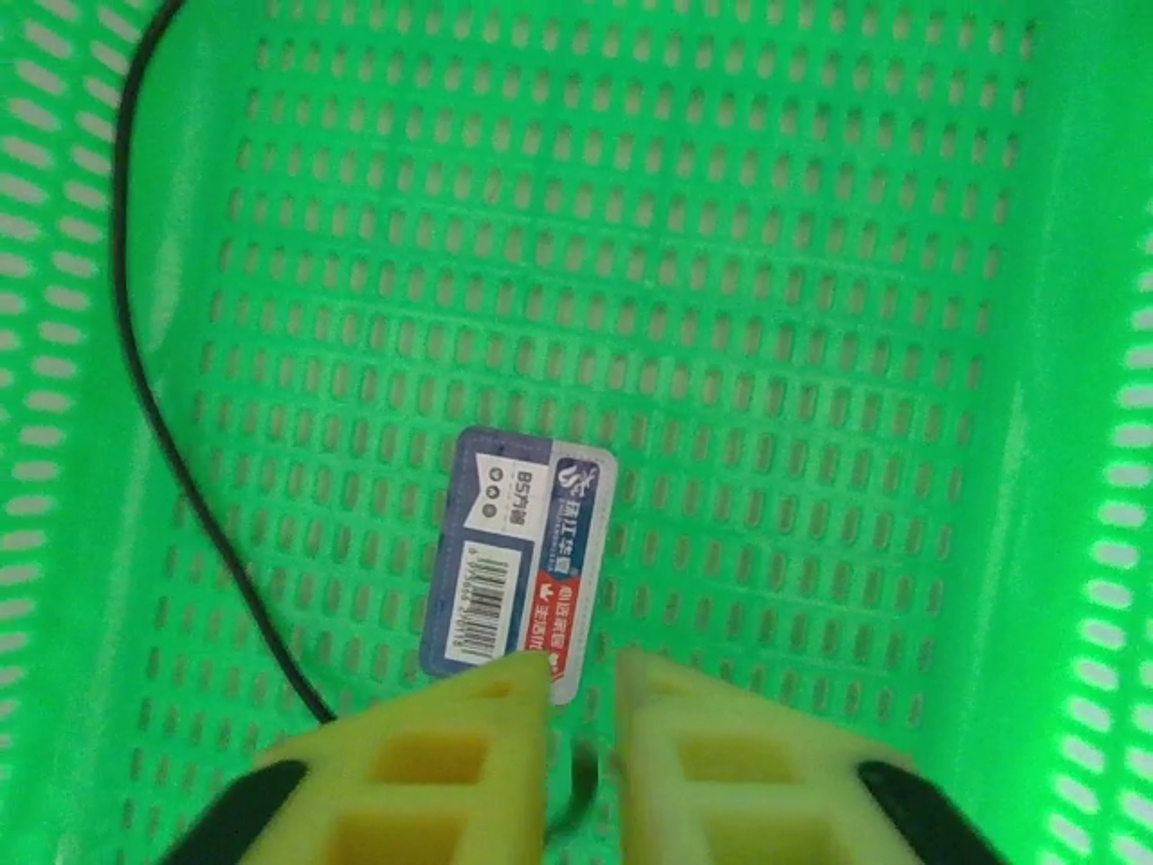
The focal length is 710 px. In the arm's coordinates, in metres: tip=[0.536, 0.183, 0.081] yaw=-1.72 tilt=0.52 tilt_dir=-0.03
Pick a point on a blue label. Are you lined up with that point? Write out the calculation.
Blue label: pixel (525, 561)
Spot straight below the gripper: (600, 604)
Error right in the image ≈ -0.015 m
Error up in the image ≈ 0.009 m
Image right, in the arm's axes = (cos(yaw), sin(yaw)) = (cos(-1.72), sin(-1.72)) = (-0.149, -0.989)
Image up, in the arm's axes = (-sin(yaw), cos(yaw)) = (0.989, -0.149)
Move = error right * image right + error up * image up = -0.015 * (-0.149, -0.989) + 0.009 * (0.989, -0.149) = (0.011, 0.013) m
New position = tip + move = (0.536, 0.183) + (0.011, 0.013) = (0.547, 0.196) m
Length of the move = sqrt(0.011^2 + 0.013^2) = 0.017 m
Lined up (within 0.02 m)? 0.017 < 0.02, so yes
